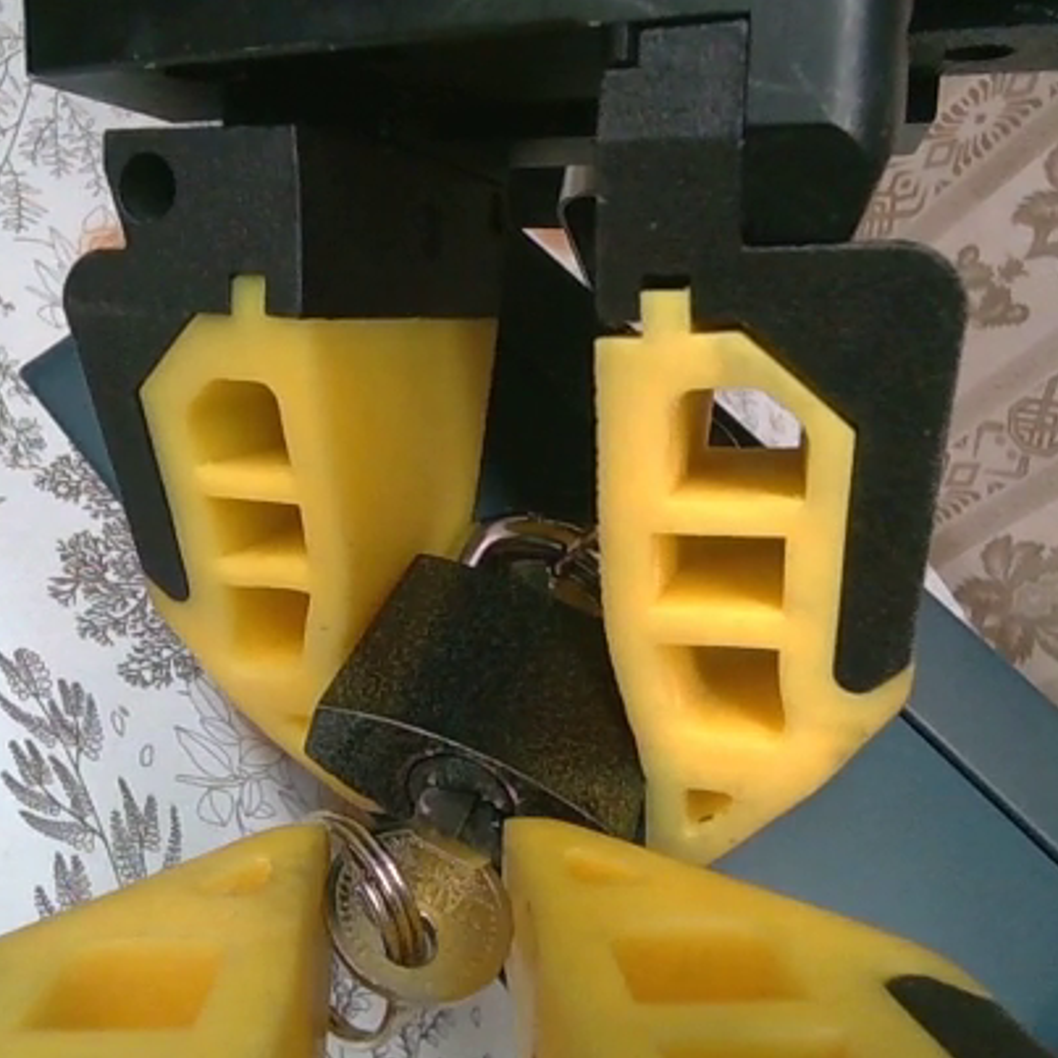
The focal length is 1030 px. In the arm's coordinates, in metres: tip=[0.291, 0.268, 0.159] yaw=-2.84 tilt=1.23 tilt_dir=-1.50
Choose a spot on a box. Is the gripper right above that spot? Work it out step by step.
Box: pixel (1027, 849)
Spot straight below the gripper: (399, 881)
Offset right in the picture ≈ 0.071 m
Offset up in the picture ≈ 0.010 m
Picture right, in the arm's axes = (cos(yaw), sin(yaw)) = (cos(-2.84), sin(-2.84)) = (-0.955, -0.297)
Picture up, in the arm's axes = (-sin(yaw), cos(yaw)) = (0.297, -0.955)
Move = offset right × picture right + offset up × picture up = 0.071 × (-0.955, -0.297) + 0.010 × (0.297, -0.955) = (-0.065, -0.031) m
New position = tip + move = (0.291, 0.268) + (-0.065, -0.031) = (0.226, 0.237) m
Distance to move = √((-0.065)² + (-0.031)²) = 0.072 m
Lined up (within 0.02 m)? 0.072 ≥ 0.02, so no
